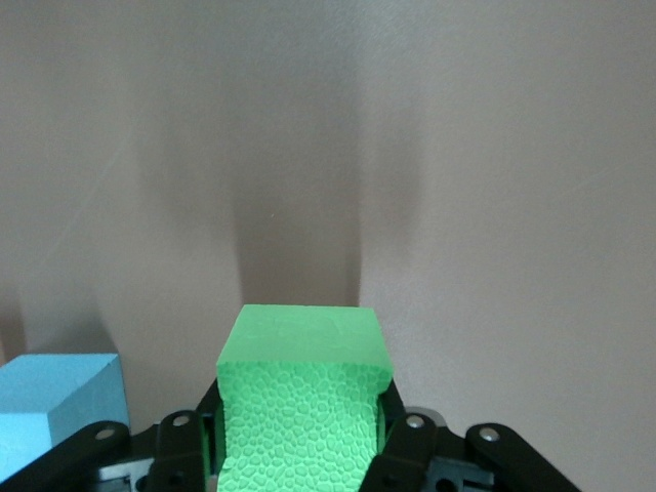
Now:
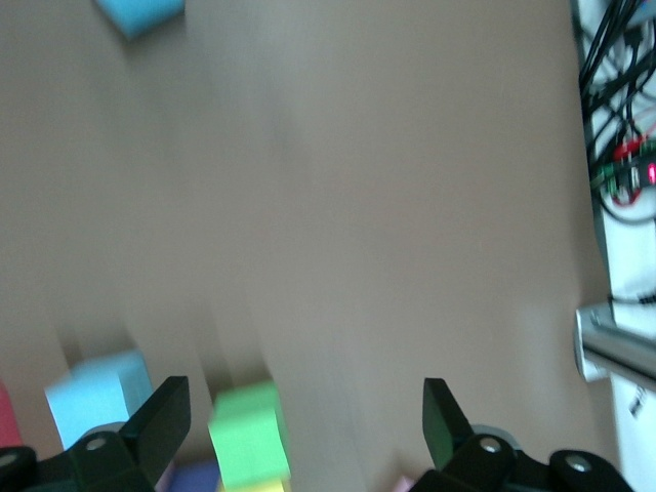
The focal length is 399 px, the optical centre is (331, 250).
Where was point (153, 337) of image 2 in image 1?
[139, 338]
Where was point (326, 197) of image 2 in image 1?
[493, 152]
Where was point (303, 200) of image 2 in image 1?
[448, 150]
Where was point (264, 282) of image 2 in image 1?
[343, 287]
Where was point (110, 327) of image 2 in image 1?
[74, 307]
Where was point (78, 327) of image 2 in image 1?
[24, 296]
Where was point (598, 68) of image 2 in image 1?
out of view
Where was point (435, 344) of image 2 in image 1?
[617, 456]
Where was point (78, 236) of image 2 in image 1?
[37, 142]
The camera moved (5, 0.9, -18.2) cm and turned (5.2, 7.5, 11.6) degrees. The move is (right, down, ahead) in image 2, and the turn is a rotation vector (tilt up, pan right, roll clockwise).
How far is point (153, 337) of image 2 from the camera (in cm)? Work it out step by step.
In image 1: (139, 338)
Lens distortion: small
Without the rotation = (139, 338) rotated by (-5.2, -7.5, -11.6) degrees = (92, 432)
Parallax in y = 432 - 337 = 95 px
Pixels from centre = 432 - 250 = 182 px
Depth = (focal length * move down - pixels from centre * move ahead) / parallax = (399 * 0.9 - 182 * (-18.2)) / 95 = (359.1 - (-3312.4)) / 95 = 3671.5 / 95 = 38.6 cm
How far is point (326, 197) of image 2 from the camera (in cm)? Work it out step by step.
In image 1: (493, 152)
Lens distortion: small
Without the rotation = (493, 152) rotated by (-5.2, -7.5, -11.6) degrees = (415, 169)
Parallax in x = 415 - 326 = 89 px
Pixels from centre = 415 - 331 = 84 px
Depth = (focal length * move right - pixels from centre * move ahead) / parallax = (399 * 5 - 84 * (-18.2)) / 89 = (1995 - (-1528.8)) / 89 = 3523.8 / 89 = 39.6 cm
